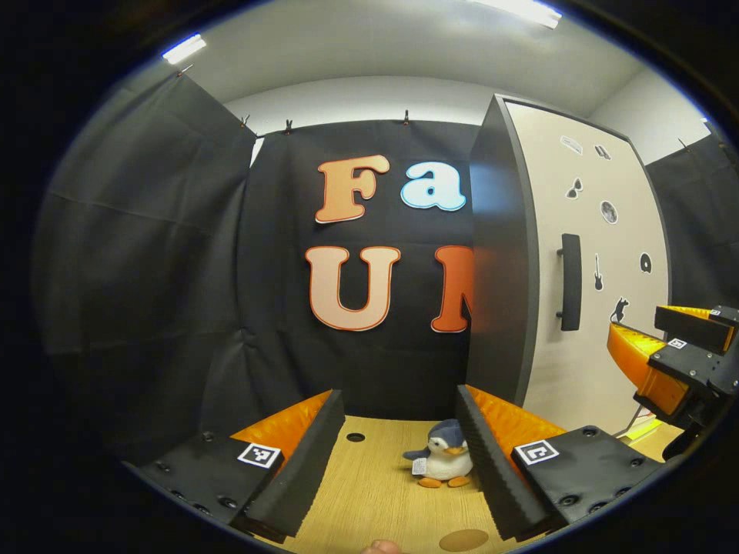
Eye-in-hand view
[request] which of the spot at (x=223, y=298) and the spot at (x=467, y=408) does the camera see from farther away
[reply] the spot at (x=223, y=298)
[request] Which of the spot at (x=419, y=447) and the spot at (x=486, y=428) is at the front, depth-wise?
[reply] the spot at (x=486, y=428)
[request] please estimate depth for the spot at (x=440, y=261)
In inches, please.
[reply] 30.2 inches
